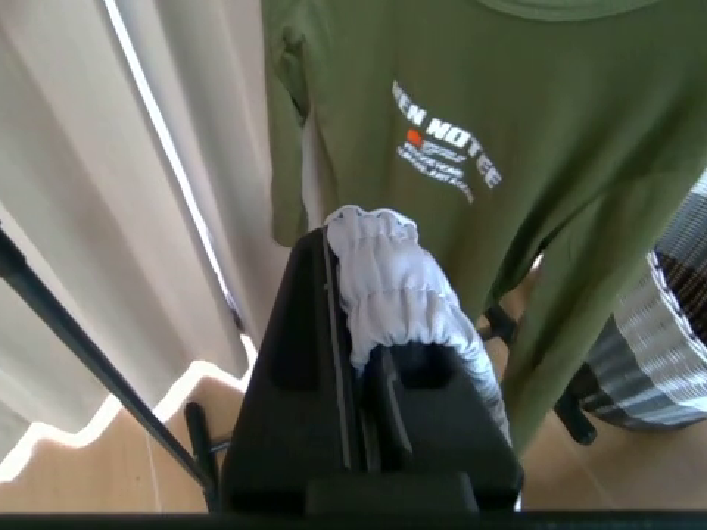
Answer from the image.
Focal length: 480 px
The additional distance from the camera to point <257, 242>, beyond point <283, 69>, is 33.8 cm.
The additional distance from the camera to point <93, 71>, beyond point <526, 159>, is 9.8 cm.
The additional distance from the camera to point <190, 186>, beyond point <46, 289>, is 25.8 cm.
The real-world distance between point <482, 122> and point <93, 71> is approximately 41.4 cm.
